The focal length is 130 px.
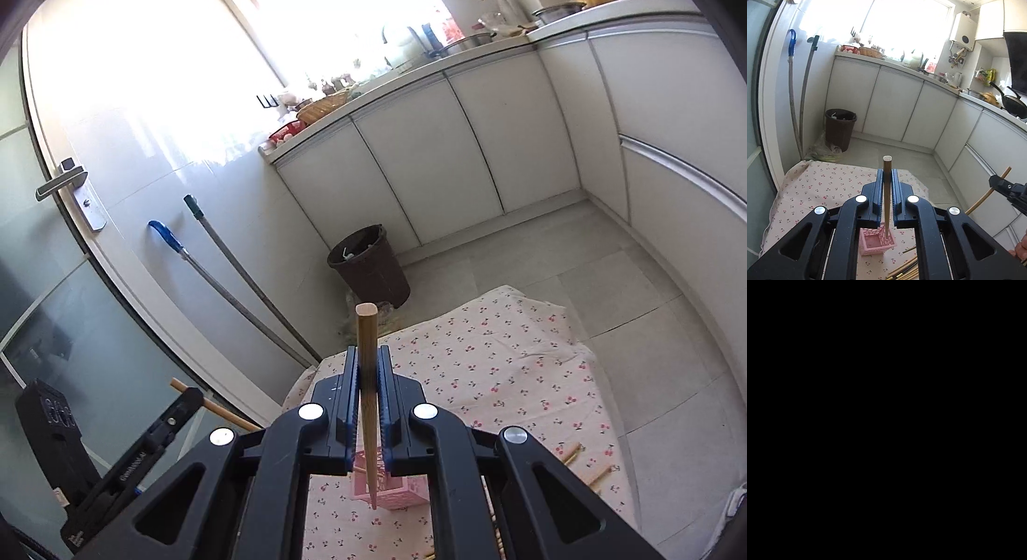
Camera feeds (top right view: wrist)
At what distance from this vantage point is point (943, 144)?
129.2cm

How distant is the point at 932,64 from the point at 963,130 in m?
1.041

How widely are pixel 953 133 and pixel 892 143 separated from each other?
619mm

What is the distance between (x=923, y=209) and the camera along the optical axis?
0.065m

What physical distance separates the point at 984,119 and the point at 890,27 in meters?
1.574

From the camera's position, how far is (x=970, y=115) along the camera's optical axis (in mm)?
963

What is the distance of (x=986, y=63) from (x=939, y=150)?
53.74 inches

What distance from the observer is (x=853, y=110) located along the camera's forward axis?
1152 mm

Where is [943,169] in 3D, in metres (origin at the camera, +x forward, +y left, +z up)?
(1.229, -0.563, -0.290)

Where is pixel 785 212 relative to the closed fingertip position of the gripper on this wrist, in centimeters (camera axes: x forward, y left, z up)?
(14.7, 31.9, -19.0)

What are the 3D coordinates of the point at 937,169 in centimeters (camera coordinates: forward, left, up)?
(125.6, -50.4, -29.7)

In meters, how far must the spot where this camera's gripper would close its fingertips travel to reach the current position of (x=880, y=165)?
0.968

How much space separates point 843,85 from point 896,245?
3.730 feet

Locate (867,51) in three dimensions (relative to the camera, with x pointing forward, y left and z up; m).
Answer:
(0.989, 0.174, 0.796)

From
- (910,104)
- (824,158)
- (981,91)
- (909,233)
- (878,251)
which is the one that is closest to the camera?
(878,251)

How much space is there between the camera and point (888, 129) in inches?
50.22

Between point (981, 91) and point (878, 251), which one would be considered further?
point (981, 91)

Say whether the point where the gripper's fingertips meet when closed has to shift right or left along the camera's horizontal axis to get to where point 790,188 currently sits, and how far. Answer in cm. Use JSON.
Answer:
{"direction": "left", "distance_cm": 34.6}

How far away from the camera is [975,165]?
0.817m

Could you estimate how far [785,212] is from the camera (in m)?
0.275

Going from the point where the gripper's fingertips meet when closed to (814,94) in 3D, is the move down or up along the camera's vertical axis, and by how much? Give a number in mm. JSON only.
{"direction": "up", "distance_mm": 359}

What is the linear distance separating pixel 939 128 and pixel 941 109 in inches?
8.26

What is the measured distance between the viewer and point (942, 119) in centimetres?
125.8

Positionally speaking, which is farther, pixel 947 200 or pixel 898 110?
pixel 898 110

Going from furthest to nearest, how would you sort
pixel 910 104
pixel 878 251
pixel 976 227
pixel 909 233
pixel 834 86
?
pixel 910 104 → pixel 834 86 → pixel 909 233 → pixel 878 251 → pixel 976 227

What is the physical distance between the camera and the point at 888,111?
118.2 centimetres

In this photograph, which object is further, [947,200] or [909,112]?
[909,112]
